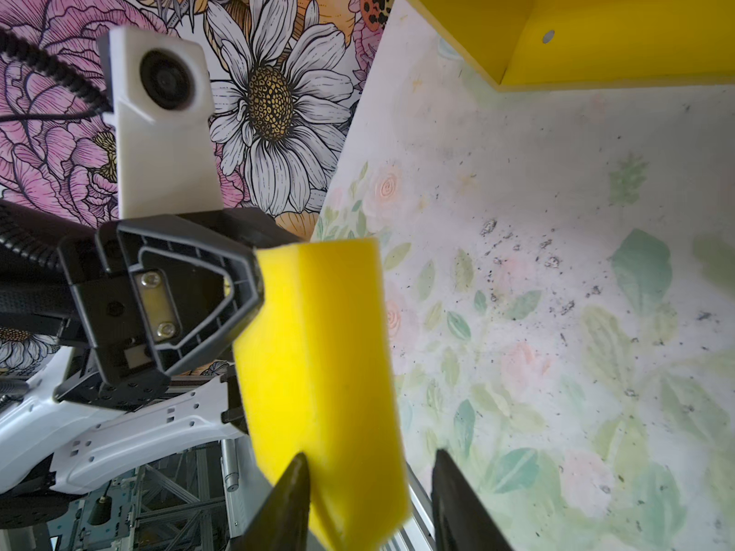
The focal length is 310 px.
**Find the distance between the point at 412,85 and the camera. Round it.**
44cm.

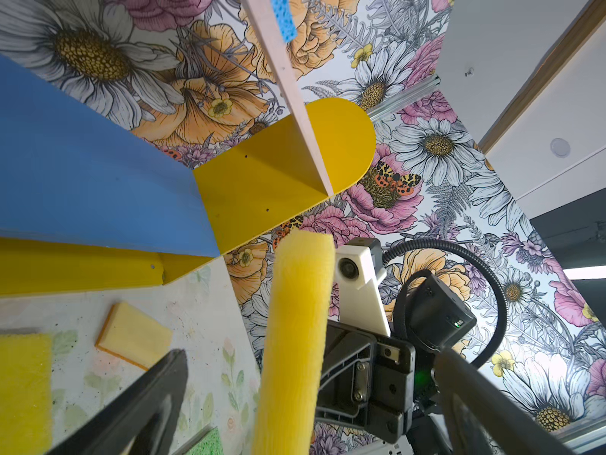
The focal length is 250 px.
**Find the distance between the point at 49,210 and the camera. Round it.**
26cm.

